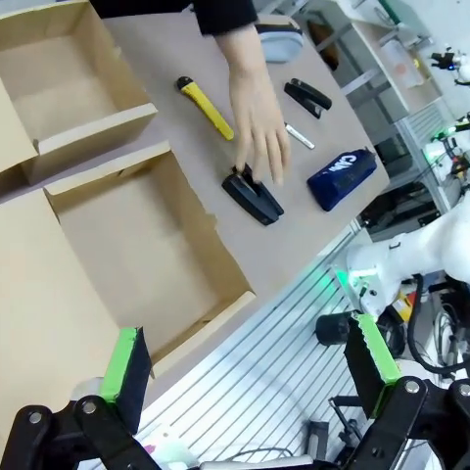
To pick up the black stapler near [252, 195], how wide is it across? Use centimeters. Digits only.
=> 5.2
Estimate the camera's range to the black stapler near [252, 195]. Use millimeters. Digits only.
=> 603
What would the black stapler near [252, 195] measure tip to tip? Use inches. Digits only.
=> 4.5
